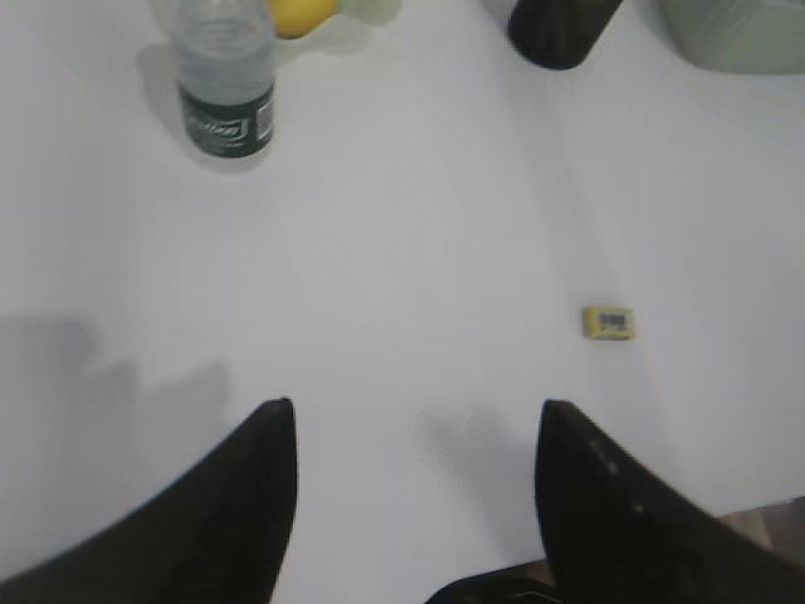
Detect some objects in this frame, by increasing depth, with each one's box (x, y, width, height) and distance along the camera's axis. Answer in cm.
- clear plastic bottle: [151, 0, 124, 157]; 33.8 cm
- yellow object: [584, 307, 52, 33]; 43.2 cm
- black cylindrical container: [508, 0, 113, 69]; 50.6 cm
- gray-green container: [660, 0, 145, 73]; 53.8 cm

